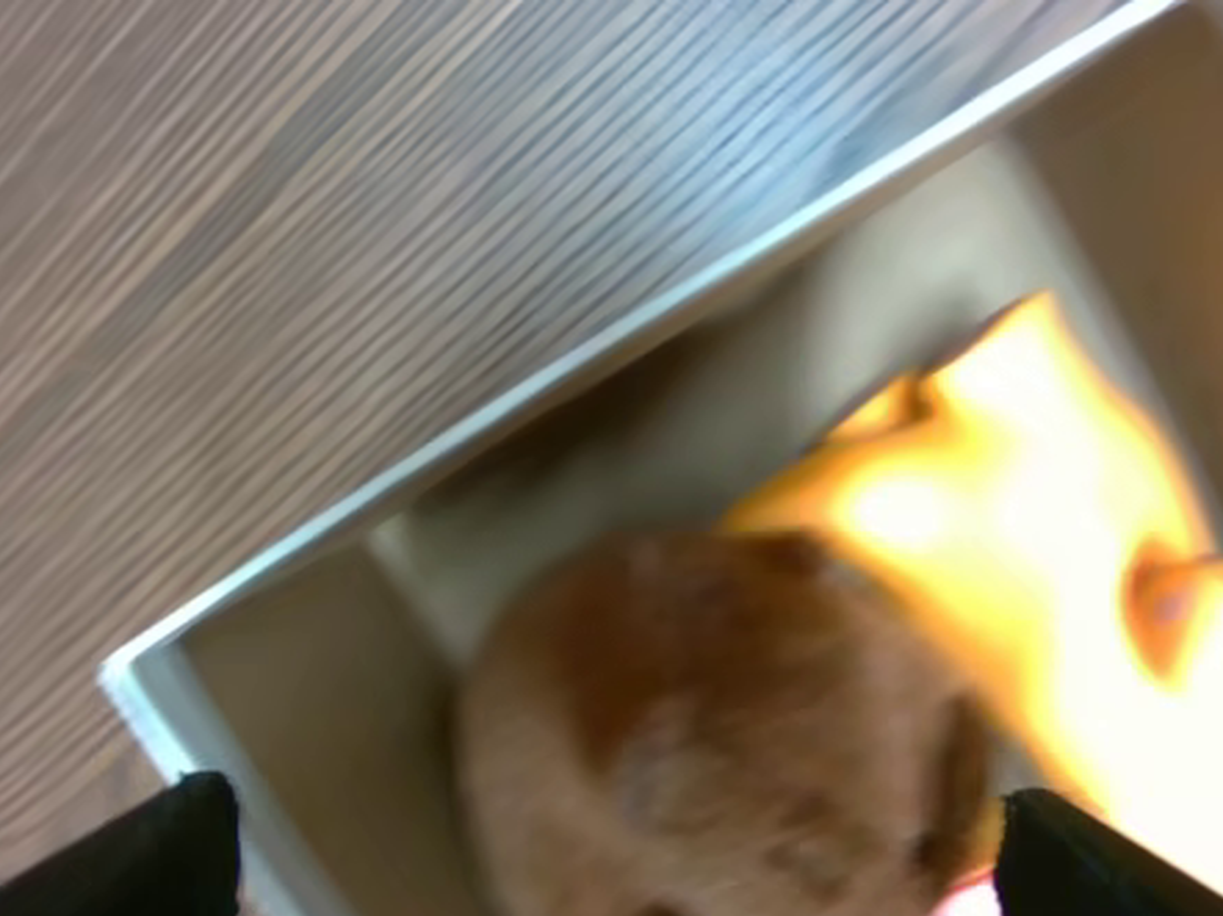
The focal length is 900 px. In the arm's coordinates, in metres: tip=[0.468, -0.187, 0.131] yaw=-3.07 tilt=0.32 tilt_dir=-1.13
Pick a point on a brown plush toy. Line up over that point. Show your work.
Brown plush toy: pixel (723, 734)
Spot straight below the gripper: (655, 670)
Offset right in the image ≈ 0.011 m
Offset up in the image ≈ -0.008 m
Image right, in the arm's axes = (cos(yaw), sin(yaw)) = (cos(-3.07), sin(-3.07)) = (-0.997, -0.072)
Image up, in the arm's axes = (-sin(yaw), cos(yaw)) = (0.072, -0.997)
Move = offset right * image right + offset up * image up = 0.011 * (-0.997, -0.072) + (-0.008) * (0.072, -0.997) = (-0.012, 0.007) m
Target = tip + move = (0.468, -0.187) + (-0.012, 0.007) = (0.456, -0.180) m
Length of the move = sqrt((-0.012)^2 + 0.007^2) = 0.014 m
Already lined up (within 0.02 m)? 0.014 < 0.02, so yes
